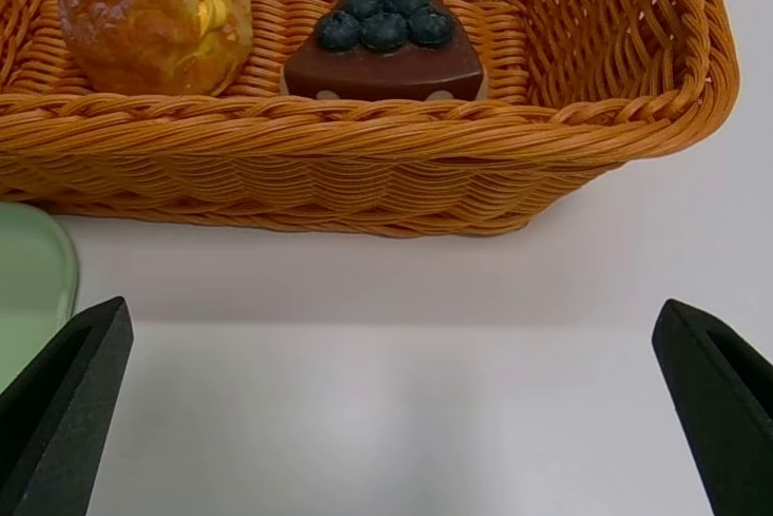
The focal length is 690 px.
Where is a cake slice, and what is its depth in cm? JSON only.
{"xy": [385, 57], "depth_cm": 23.3}
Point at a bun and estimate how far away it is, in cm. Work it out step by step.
Position in the image: (157, 21)
Edge pixels: (62, 32), (252, 32)
Apparent size = 252 - 62 = 190 px
True size ≈ 7.2 cm
Distance from the camera = focal length * true size / apparent size = 690 * 7.2 / 190 = 26.1 cm
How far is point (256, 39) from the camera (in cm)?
30.7
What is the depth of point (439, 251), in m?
0.275
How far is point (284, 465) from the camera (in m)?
0.232
